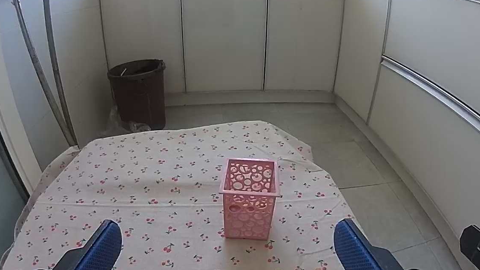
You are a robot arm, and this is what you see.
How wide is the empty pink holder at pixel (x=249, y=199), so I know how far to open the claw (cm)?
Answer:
6.9 centimetres.
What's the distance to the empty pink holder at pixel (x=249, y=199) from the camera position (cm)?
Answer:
33.2 centimetres.
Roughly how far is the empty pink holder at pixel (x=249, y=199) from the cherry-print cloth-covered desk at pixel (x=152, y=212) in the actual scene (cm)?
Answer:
18.9 centimetres.
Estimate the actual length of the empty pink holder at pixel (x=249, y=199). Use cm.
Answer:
12.0 centimetres.
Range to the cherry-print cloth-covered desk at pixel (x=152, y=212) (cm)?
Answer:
42.7 centimetres.
